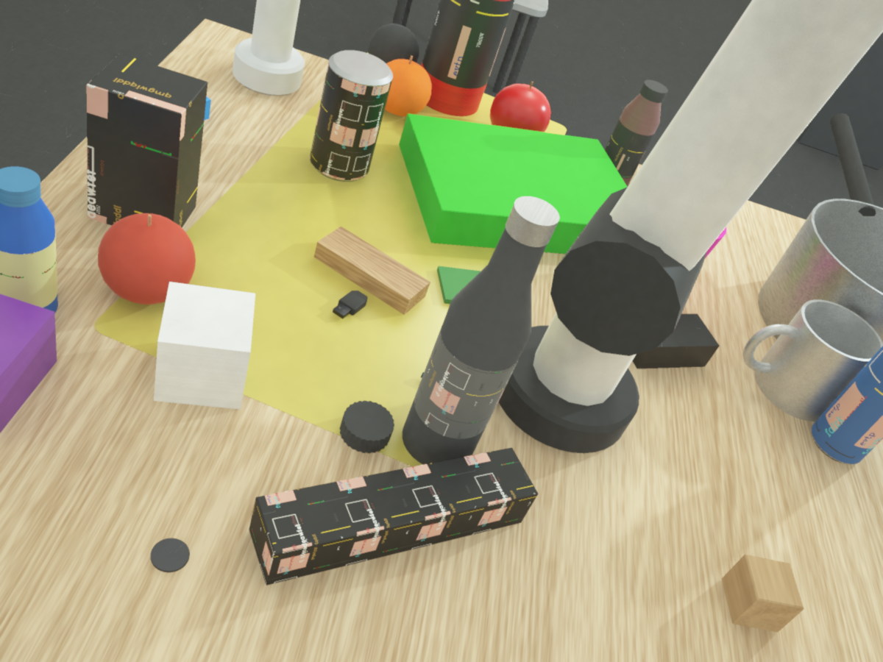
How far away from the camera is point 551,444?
2.282ft

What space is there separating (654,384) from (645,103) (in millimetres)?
376

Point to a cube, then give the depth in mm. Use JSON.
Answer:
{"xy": [204, 346], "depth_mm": 591}

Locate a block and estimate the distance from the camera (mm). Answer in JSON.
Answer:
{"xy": [371, 270], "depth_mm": 775}

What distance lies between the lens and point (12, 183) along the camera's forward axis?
575mm

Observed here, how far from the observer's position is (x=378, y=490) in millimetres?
573

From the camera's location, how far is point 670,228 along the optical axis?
575 mm

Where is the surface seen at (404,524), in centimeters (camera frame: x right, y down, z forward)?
(-2.5, 13.0, 56.0)

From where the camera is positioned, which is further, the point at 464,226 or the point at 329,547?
the point at 464,226

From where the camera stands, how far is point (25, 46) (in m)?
2.359

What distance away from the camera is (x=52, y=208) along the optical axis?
0.745 m

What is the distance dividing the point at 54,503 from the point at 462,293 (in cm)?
30.2

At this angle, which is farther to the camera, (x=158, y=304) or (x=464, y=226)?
(x=464, y=226)

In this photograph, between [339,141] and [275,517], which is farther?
[339,141]

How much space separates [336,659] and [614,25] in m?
3.755

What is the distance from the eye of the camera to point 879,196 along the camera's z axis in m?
3.244

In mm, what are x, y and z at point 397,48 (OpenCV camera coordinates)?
(-55, -357, 1056)

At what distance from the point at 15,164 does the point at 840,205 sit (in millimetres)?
1815

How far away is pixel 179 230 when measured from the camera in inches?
26.50
